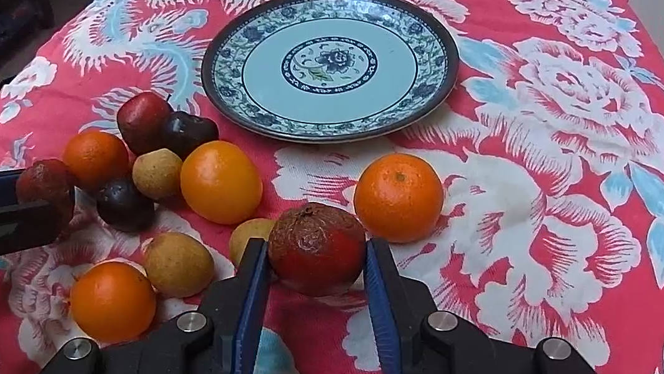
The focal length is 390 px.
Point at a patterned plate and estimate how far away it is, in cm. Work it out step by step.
Pixel: (320, 64)
Opposite edges: (201, 71), (458, 60)
Size in the image = sqrt((458 - 201)^2 + (71 - 60)^2) = 257 px
Real size: about 14.6 cm
Depth = focal length * real size / size in the image = 390 * 14.6 / 257 = 22.2 cm
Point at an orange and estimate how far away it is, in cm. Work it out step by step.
Pixel: (219, 179)
Opposite edges: (194, 211), (248, 157)
Size in the image = sqrt((248 - 194)^2 + (211 - 157)^2) = 76 px
Real size: about 3.1 cm
Depth = focal length * real size / size in the image = 390 * 3.1 / 76 = 15.9 cm
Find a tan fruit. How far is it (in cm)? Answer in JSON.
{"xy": [178, 264], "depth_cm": 12.6}
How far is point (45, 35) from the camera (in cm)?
141.5
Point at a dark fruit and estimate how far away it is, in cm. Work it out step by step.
Pixel: (317, 242)
Opposite edges: (269, 237), (363, 262)
Size in the image = sqrt((363 - 269)^2 + (262 - 237)^2) = 97 px
Real size: about 2.9 cm
Depth = focal length * real size / size in the image = 390 * 2.9 / 97 = 11.7 cm
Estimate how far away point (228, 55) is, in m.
0.23
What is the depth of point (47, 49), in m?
0.29
